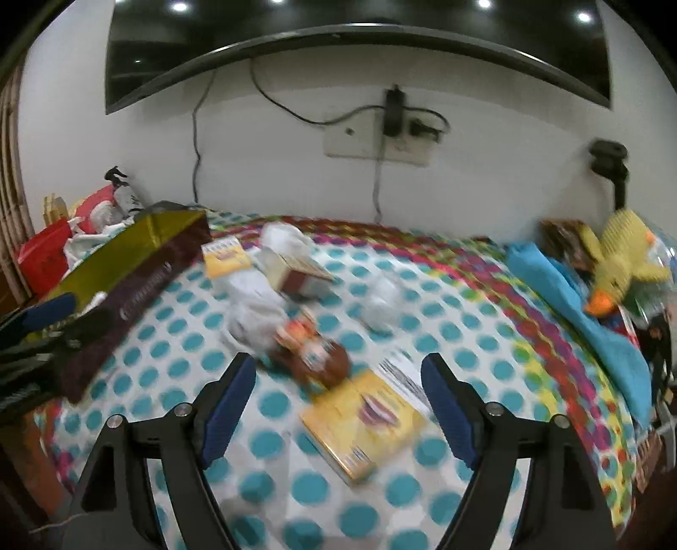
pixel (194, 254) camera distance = 13.5 inches
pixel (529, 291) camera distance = 11.5 inches
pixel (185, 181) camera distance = 19.1 inches
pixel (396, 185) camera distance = 15.8 inches
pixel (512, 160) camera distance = 12.5 inches
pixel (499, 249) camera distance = 15.2 inches
